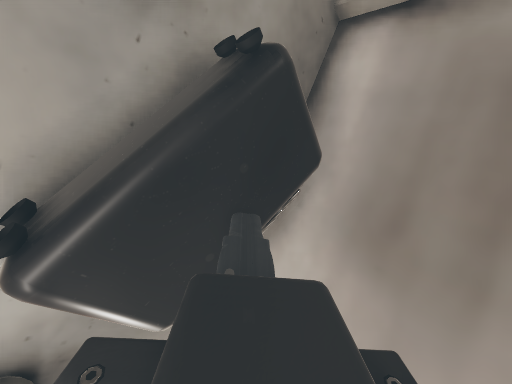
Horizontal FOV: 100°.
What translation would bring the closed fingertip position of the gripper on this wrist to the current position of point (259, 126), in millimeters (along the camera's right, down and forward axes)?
(11, -78, 8)

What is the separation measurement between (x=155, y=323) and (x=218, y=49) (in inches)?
9.74

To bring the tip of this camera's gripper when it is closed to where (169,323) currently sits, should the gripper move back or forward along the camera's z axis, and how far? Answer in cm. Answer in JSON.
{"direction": "forward", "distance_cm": 3.0}

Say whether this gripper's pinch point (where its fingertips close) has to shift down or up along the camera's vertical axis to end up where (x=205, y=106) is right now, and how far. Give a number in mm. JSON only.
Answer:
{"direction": "up", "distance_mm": 84}

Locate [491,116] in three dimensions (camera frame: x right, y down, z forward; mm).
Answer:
(230, -74, 209)

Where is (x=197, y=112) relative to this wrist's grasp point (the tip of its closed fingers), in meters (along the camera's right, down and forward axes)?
(-0.032, -0.080, -0.018)

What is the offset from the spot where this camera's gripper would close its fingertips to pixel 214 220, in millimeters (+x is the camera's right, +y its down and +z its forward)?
(-27, 0, 16)

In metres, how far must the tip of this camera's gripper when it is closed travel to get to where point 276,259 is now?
0.19

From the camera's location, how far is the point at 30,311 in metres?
0.20

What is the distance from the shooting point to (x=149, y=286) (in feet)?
0.55

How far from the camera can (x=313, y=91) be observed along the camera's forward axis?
0.37 metres

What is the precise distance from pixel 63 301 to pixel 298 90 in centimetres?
23.1

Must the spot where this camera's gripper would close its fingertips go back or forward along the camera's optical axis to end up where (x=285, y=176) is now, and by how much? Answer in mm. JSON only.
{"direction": "forward", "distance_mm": 49}

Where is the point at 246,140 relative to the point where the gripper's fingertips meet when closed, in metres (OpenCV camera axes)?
(0.001, -0.066, 0.005)

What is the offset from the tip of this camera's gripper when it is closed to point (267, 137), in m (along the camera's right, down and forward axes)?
(0.018, -0.071, 0.017)

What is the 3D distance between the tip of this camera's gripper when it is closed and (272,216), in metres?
0.07

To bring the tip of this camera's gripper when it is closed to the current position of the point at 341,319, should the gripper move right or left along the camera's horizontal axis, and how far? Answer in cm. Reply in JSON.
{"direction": "right", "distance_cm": 2.4}

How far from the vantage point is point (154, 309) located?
180 mm

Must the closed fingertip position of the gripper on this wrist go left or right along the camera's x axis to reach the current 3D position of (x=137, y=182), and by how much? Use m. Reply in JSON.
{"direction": "left", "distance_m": 0.068}

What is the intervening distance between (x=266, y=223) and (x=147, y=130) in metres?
0.14
